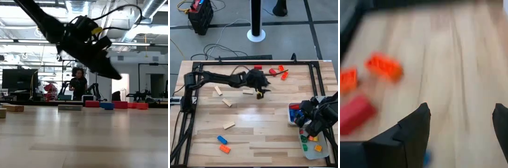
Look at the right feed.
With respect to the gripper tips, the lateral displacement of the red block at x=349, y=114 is 14.1 centimetres left.
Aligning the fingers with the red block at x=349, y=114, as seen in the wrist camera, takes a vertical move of 5.0 centimetres down.
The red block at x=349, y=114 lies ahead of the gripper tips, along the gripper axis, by 7.8 centimetres.
